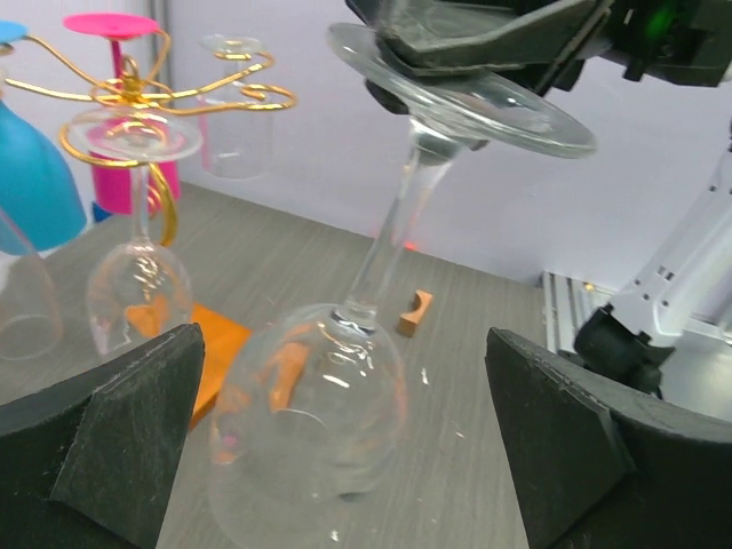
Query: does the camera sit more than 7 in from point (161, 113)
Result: yes
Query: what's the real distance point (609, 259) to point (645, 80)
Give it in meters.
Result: 0.28 m
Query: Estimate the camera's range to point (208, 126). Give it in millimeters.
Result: 434 mm
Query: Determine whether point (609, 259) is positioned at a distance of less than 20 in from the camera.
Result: no
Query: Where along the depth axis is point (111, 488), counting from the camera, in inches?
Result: 4 in
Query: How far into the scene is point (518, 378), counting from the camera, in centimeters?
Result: 12 cm
